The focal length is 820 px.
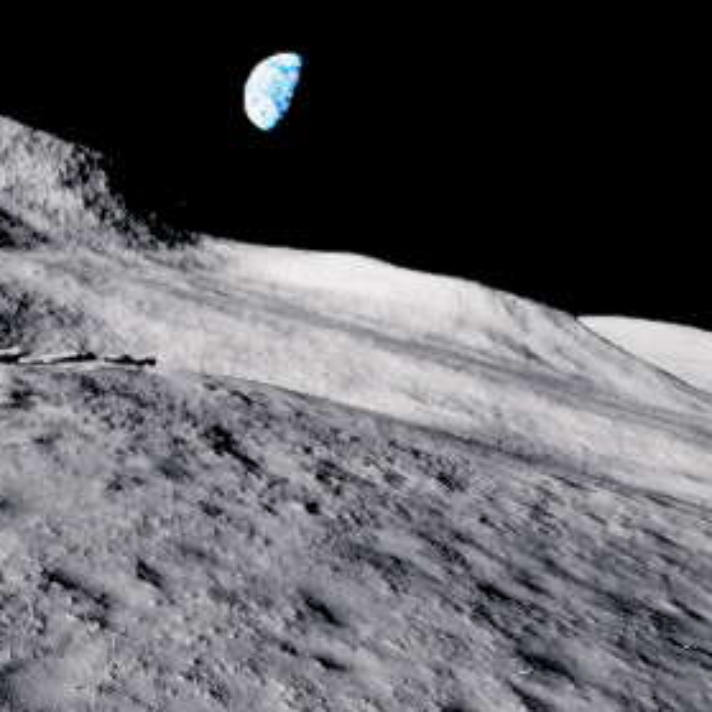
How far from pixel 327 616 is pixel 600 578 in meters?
6.34

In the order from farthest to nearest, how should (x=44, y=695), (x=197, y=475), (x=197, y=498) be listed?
1. (x=197, y=475)
2. (x=197, y=498)
3. (x=44, y=695)

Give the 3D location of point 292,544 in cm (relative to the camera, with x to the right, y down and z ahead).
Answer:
(-88, 260, 1078)

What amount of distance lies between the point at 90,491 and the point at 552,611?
6.48 m

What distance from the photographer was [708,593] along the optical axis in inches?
546

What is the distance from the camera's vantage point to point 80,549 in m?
8.59

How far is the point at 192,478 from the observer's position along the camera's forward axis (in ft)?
43.2

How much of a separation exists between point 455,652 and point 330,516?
476cm

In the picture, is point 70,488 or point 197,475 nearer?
point 70,488

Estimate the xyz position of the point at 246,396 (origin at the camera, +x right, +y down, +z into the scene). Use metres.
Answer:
(-3.53, 1.43, 25.66)

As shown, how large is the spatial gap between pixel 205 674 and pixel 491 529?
915cm

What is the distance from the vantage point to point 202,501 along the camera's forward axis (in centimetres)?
1188

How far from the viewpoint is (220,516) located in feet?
37.0

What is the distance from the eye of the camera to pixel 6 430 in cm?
1345

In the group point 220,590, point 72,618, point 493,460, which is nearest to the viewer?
point 72,618

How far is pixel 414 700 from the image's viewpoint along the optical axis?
6.94 metres

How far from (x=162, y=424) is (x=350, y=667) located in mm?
10977

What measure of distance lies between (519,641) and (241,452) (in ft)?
27.4

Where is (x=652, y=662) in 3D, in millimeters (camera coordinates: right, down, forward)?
(3478, 3676, 9610)

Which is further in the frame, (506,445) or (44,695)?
(506,445)

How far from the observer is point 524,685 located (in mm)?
7924

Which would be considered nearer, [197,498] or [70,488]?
[70,488]

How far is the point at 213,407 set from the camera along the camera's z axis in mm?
21796
